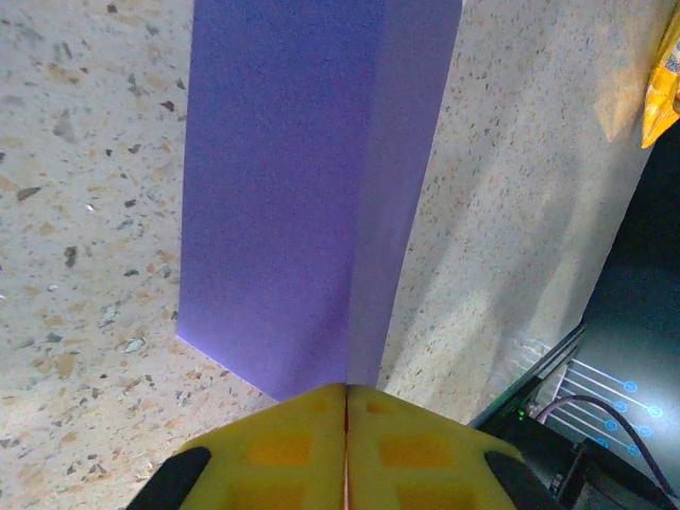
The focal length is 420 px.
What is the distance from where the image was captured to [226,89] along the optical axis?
0.085m

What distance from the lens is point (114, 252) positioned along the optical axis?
3.41 inches

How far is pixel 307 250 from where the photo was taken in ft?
0.305

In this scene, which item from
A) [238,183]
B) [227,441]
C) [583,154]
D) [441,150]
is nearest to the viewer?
[227,441]

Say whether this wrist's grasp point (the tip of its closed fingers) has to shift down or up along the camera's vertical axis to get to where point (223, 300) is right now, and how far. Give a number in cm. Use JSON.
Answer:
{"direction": "up", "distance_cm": 2.3}

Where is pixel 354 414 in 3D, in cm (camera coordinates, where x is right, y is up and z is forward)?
(0.3, -2.9, 7.4)

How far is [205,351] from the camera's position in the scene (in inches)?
4.17

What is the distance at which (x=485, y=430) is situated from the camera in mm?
384

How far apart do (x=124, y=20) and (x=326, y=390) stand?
7.9 cm

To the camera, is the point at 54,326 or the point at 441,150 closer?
the point at 54,326

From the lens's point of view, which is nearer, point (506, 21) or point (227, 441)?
point (227, 441)

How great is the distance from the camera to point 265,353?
0.102m

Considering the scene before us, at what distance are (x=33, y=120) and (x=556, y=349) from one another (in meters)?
0.591

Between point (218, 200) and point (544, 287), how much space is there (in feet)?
1.157

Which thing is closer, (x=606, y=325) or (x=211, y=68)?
(x=211, y=68)

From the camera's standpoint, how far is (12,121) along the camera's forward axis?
67 millimetres

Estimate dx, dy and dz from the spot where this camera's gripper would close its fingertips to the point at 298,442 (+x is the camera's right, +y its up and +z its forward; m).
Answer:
(-0.008, 0.003, -0.024)

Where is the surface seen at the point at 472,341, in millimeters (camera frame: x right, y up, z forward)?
(90, -59, 279)

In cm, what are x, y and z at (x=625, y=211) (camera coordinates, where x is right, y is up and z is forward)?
(41.3, 6.2, 59.3)

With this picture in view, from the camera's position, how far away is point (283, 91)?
0.276 feet

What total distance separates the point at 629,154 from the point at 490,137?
1.124 ft

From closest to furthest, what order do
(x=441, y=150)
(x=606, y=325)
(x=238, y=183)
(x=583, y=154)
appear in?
(x=238, y=183) < (x=441, y=150) < (x=583, y=154) < (x=606, y=325)

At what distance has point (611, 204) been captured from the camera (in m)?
0.460

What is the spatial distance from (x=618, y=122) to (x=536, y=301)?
0.555ft

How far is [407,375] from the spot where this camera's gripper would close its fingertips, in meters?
0.136

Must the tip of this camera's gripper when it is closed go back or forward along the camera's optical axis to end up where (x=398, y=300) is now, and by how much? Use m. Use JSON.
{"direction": "forward", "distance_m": 0.091}

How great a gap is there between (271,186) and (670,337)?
69.6 cm
